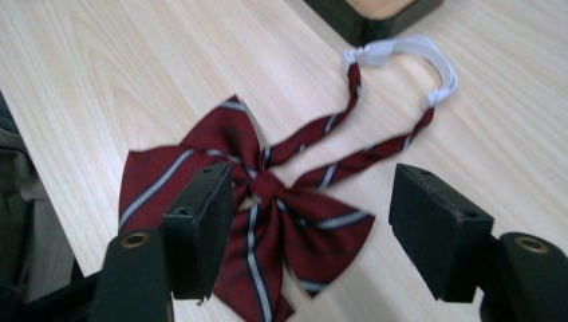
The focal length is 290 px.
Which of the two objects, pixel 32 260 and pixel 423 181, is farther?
pixel 32 260

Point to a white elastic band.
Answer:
(409, 51)

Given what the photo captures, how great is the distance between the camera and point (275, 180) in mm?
172

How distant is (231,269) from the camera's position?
15.8cm

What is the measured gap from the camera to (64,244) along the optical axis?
0.747 feet

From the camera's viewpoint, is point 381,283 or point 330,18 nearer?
point 381,283

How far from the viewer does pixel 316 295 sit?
162 millimetres

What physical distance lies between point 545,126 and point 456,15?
10.6cm

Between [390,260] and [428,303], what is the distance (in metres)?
0.03

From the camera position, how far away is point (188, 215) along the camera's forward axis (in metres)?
0.07

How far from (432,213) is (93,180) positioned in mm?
196

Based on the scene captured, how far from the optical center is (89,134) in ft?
0.65

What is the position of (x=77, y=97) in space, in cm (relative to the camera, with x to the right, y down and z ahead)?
(-14.8, -4.6, 20.8)

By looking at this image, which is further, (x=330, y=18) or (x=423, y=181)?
(x=330, y=18)

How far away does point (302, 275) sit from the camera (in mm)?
162

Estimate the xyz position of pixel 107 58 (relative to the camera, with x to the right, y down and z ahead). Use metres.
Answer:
(-0.133, -0.077, 0.219)

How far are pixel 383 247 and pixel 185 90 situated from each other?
0.552 feet

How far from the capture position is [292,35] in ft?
0.73
